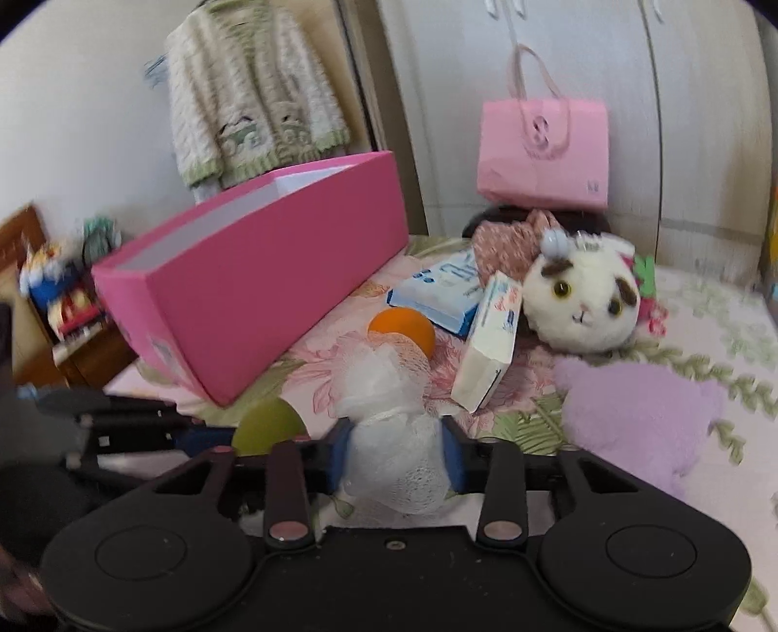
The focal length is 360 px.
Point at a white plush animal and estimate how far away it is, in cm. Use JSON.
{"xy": [584, 302], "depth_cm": 17.5}
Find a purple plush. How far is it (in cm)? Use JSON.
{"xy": [642, 413], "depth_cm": 12.7}
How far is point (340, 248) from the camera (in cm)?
31.0
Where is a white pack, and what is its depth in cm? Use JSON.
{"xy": [491, 350], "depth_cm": 17.2}
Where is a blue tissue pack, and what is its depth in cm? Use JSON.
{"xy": [448, 287], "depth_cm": 27.0}
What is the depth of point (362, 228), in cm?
33.2
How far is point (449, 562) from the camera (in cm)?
5.0
